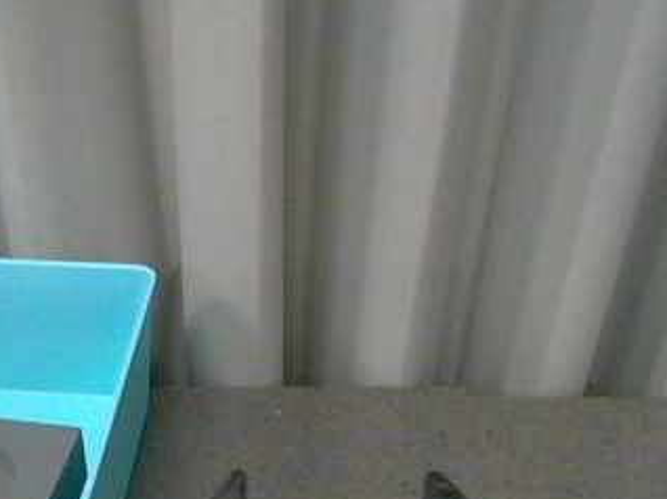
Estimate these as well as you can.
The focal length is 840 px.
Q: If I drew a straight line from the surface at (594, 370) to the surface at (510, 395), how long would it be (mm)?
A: 61 millimeters.
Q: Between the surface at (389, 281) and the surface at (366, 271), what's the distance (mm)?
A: 17 millimeters.
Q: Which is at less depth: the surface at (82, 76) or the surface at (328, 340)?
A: The surface at (82, 76).
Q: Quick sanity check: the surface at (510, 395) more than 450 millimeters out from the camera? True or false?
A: True.
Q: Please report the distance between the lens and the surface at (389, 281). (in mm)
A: 556 millimeters.
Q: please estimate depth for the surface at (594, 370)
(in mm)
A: 616 millimeters.
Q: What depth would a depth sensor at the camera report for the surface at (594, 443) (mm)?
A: 546 millimeters.
